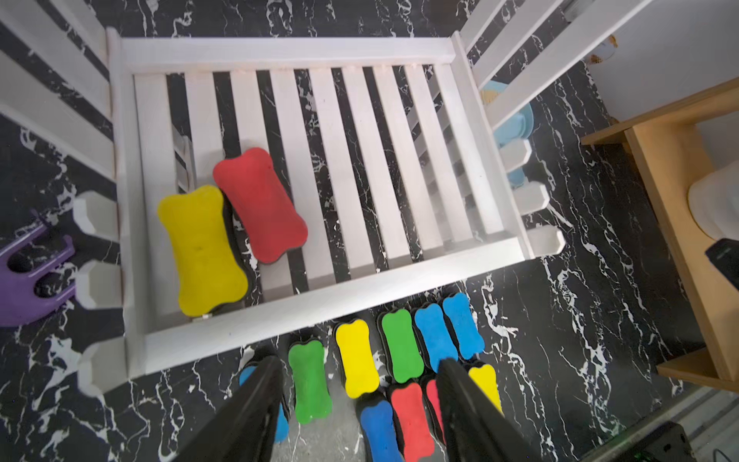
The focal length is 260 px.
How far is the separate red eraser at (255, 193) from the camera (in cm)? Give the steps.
Actual span ≈ 6.5 cm
Endpoints: (237, 157), (285, 251)
Span in pixels = √((285 − 237)² + (251 − 157)²) = 106 px
Distance = focal length × actual span ÷ span in pixels = 260 × 6.5 ÷ 106 = 15.9 cm
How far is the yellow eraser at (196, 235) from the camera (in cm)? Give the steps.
Actual span ≈ 6.6 cm
Endpoints: (184, 194), (217, 306)
Span in pixels = √((217 − 184)² + (306 − 194)²) = 117 px
Distance = focal length × actual span ÷ span in pixels = 260 × 6.6 ÷ 117 = 14.7 cm
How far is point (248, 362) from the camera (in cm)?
27.5
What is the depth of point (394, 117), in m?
0.226
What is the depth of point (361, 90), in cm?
22.4
